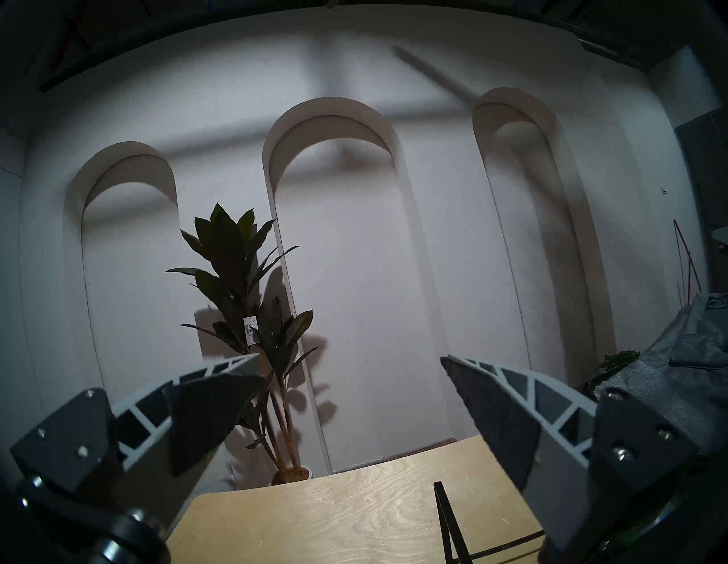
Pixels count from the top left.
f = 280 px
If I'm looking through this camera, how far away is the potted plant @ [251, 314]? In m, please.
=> 1.34 m
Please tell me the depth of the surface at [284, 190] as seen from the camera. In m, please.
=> 1.65 m
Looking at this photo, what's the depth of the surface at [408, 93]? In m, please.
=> 1.59 m
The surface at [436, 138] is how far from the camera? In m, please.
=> 1.59 m
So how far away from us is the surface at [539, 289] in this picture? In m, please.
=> 1.81 m
